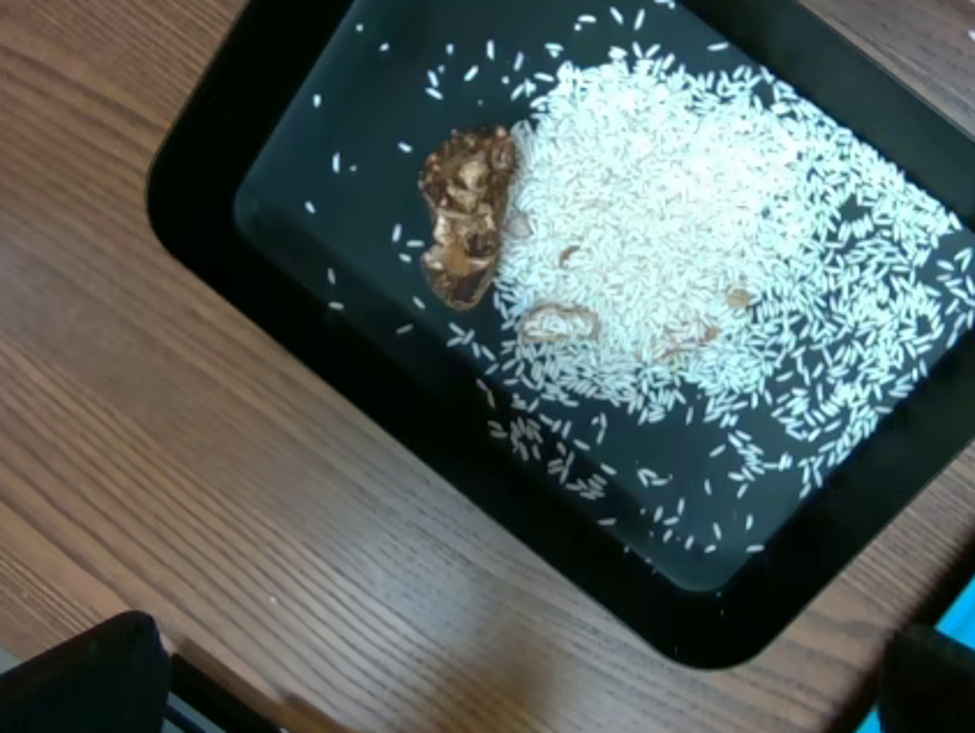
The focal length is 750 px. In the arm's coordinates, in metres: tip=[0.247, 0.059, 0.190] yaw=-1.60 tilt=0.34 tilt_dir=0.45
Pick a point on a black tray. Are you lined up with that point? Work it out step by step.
Black tray: pixel (239, 172)
Spot straight below the gripper: (607, 405)
Gap right in the image ≈ -0.145 m
Gap up in the image ≈ 0.087 m
Image right, in the arm's axes = (cos(yaw), sin(yaw)) = (cos(-1.60), sin(-1.60)) = (-0.029, -1.000)
Image up, in the arm's axes = (-sin(yaw), cos(yaw)) = (1.000, -0.029)
Move = gap right * image right + gap up * image up = -0.145 * (-0.029, -1.000) + 0.087 * (1.000, -0.029) = (0.091, 0.142) m
New position = tip + move = (0.247, 0.059) + (0.091, 0.142) = (0.338, 0.201) m
Distance to move = sqrt(0.091^2 + 0.142^2) = 0.169 m
Lined up (within 0.02 m)? 0.169 >= 0.02, so no
